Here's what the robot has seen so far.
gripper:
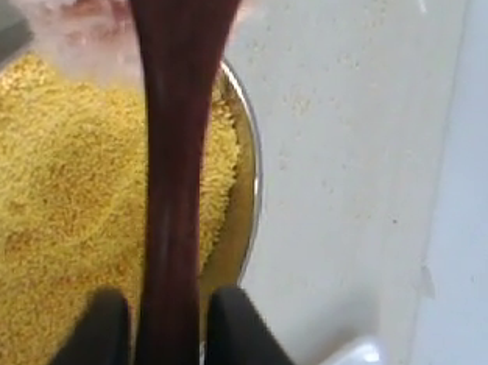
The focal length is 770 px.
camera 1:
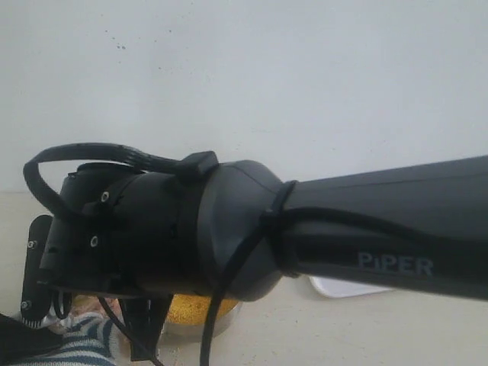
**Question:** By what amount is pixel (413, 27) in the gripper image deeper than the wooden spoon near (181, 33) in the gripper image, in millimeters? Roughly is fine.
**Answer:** 359

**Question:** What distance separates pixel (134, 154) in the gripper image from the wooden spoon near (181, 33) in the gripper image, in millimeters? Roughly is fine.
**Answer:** 161

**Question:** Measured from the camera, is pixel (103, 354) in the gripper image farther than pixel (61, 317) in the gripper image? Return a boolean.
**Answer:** false

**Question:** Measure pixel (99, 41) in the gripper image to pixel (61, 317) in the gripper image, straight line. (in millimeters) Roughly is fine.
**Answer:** 129

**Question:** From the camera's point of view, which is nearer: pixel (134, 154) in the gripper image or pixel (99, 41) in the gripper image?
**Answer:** pixel (99, 41) in the gripper image

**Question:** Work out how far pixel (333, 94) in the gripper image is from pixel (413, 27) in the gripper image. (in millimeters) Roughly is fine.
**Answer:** 81

